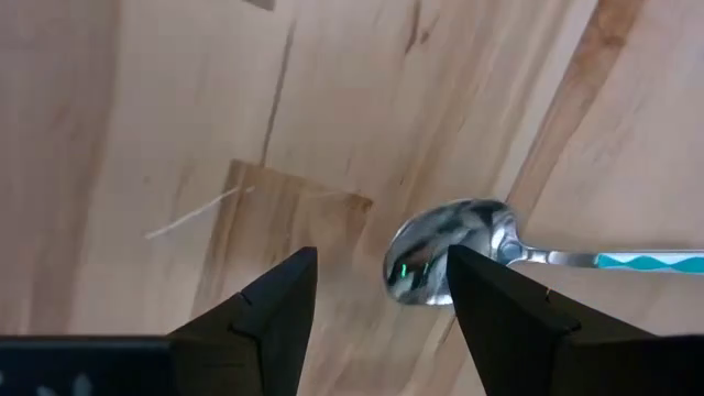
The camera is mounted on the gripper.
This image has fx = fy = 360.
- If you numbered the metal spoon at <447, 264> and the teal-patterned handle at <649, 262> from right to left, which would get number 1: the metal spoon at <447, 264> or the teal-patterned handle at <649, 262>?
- the teal-patterned handle
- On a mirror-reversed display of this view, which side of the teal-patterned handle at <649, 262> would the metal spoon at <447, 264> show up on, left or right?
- right
